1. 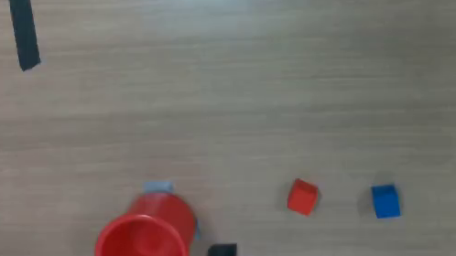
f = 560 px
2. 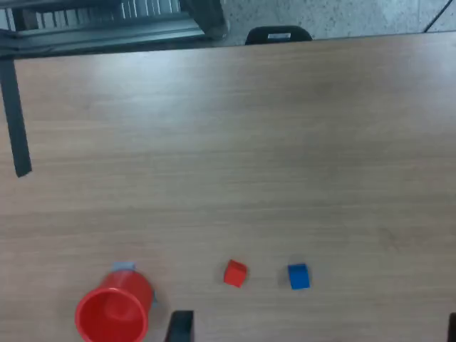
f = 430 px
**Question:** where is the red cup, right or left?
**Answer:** left

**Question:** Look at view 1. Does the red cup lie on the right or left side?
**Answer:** left

